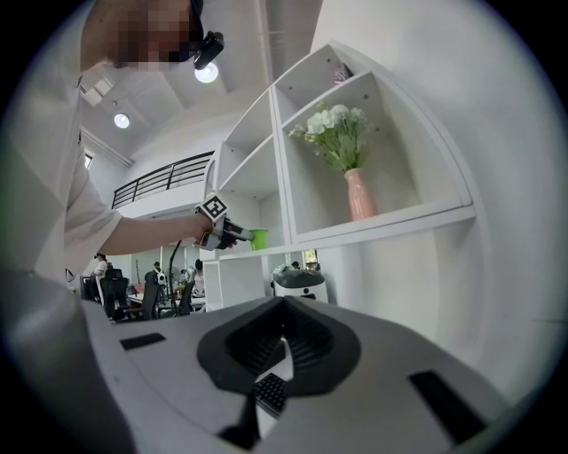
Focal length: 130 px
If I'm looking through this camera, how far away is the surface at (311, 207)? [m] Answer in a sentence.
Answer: The surface at (311, 207) appears at a camera distance of 0.30 m.
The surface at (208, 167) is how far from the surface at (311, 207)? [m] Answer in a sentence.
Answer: A straight line from the surface at (311, 207) to the surface at (208, 167) would be 0.82 m long.
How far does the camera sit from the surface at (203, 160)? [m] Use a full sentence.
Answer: The distance between the camera and the surface at (203, 160) comes out to 2.62 m.
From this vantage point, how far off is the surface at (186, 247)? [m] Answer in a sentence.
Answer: The image puts the surface at (186, 247) at a depth of 4.83 m.
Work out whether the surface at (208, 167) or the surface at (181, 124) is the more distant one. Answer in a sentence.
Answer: Of the surface at (208, 167) and the surface at (181, 124), the more distant from the viewpoint is the surface at (181, 124).
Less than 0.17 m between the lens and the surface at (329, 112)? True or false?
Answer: False
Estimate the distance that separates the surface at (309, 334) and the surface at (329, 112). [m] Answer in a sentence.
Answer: The segment joining the surface at (309, 334) and the surface at (329, 112) has a length of 0.35 m.
